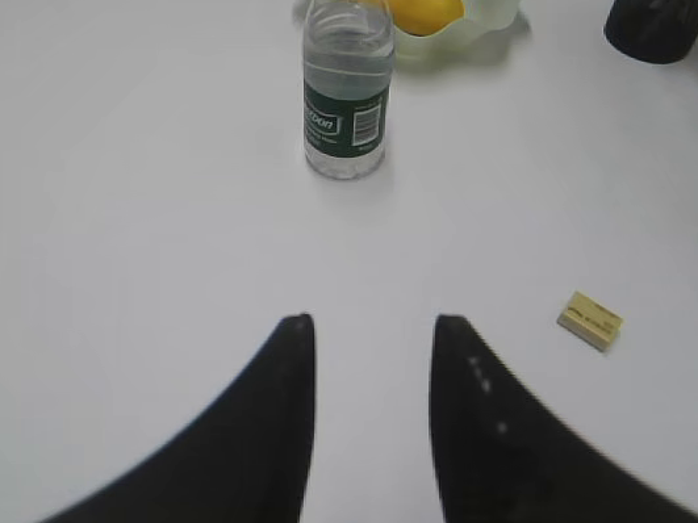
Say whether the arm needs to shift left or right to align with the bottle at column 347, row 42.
Left
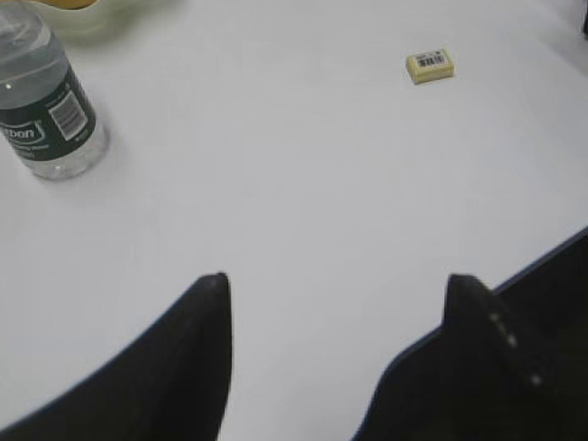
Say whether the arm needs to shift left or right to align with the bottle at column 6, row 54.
Left
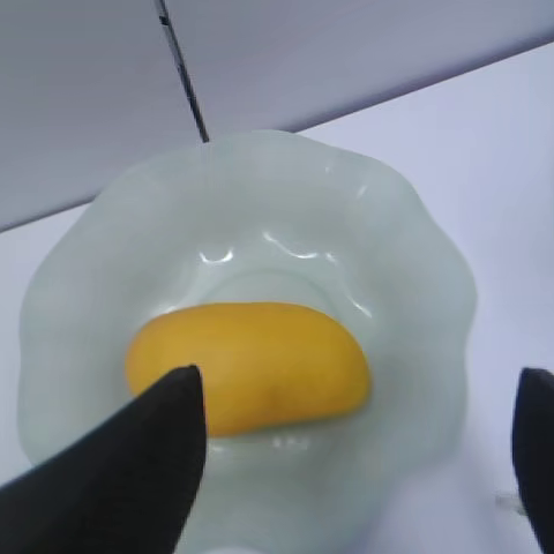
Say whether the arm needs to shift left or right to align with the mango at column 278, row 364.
Left
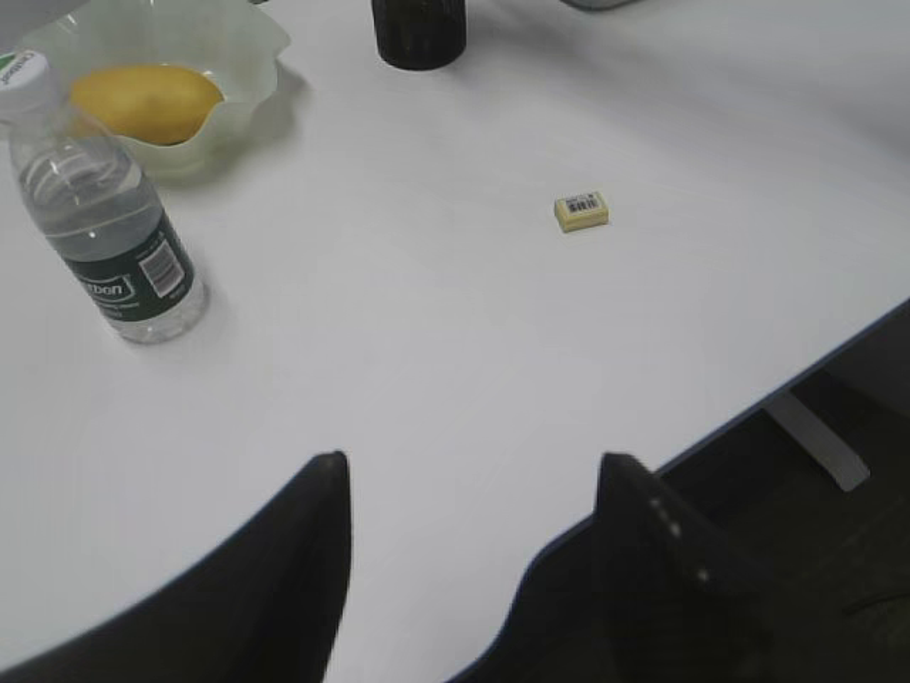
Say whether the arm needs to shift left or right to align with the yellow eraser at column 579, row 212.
Right
